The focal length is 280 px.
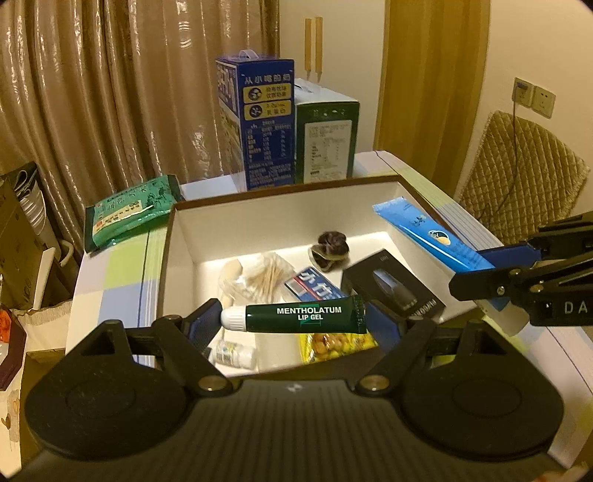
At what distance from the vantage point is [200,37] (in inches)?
38.42

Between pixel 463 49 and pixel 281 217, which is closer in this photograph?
pixel 281 217

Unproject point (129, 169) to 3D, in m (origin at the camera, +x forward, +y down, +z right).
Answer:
(1.122, -0.327, -0.786)

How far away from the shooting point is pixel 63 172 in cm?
95.3

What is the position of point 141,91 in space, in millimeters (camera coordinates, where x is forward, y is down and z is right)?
(976, -657, -690)

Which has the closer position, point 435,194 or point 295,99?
point 295,99

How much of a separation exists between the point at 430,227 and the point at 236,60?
1.177 ft

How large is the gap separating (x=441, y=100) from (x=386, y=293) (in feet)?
2.440

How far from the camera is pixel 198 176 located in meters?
1.373

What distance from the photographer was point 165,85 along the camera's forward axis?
41.49 inches

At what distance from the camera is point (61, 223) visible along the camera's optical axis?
3.548ft

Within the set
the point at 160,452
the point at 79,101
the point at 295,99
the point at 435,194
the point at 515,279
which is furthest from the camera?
the point at 79,101

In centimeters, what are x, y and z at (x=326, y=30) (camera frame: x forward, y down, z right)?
(76.4, -72.5, 11.2)

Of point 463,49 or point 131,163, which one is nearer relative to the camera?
point 463,49

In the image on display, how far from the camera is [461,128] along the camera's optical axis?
81.9 centimetres

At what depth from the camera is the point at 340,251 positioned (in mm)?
381

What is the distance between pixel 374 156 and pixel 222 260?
529 mm

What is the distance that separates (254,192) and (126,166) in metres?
1.094

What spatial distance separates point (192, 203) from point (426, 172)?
2.721ft

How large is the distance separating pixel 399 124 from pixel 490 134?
0.358 m

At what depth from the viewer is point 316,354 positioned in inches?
11.12

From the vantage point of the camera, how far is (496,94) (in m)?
0.672

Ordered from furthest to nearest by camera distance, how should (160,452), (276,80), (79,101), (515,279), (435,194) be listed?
(79,101) > (435,194) > (276,80) > (515,279) > (160,452)
